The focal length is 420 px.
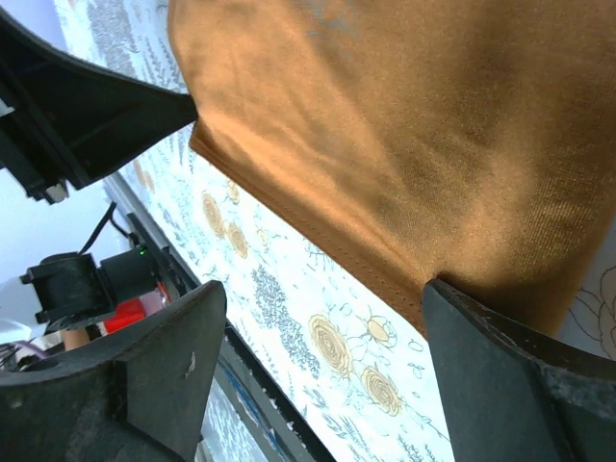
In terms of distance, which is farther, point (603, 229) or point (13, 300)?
point (13, 300)

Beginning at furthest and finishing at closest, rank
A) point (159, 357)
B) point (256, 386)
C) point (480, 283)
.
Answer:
point (256, 386) > point (480, 283) > point (159, 357)

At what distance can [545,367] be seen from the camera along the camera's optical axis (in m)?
0.07

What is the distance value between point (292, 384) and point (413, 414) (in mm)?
139

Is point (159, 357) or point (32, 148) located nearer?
point (159, 357)

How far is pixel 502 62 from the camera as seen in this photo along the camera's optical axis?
0.322 ft

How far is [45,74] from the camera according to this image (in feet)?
0.67

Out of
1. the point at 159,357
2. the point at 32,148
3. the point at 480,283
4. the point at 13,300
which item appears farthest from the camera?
the point at 13,300

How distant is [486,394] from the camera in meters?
0.09

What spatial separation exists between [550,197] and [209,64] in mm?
186

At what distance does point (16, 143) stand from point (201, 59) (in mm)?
100

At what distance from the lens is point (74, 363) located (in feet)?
0.25

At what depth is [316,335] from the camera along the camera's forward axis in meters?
0.24

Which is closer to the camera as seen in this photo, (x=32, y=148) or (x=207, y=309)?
(x=207, y=309)

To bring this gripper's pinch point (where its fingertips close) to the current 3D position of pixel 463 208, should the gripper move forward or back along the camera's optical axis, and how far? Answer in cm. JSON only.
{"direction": "back", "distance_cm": 2.5}

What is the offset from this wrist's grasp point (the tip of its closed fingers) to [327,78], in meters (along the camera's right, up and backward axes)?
(0.001, 0.076, -0.005)

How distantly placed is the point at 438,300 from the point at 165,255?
0.46 m

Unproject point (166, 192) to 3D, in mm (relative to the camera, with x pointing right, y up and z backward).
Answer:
(-140, 38, -421)

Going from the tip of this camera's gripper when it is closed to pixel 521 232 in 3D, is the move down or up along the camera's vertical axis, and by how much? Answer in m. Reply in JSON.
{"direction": "up", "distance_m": 0.020}

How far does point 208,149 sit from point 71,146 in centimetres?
7.6

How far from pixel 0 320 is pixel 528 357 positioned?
0.52m

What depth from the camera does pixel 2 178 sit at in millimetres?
694

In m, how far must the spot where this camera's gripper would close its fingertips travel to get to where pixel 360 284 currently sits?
0.04

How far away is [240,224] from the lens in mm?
286

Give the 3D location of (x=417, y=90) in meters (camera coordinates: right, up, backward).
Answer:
(0.033, 0.042, -0.122)

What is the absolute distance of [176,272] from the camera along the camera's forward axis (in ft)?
1.66

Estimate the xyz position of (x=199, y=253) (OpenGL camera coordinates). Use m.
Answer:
(-0.101, -0.021, -0.396)
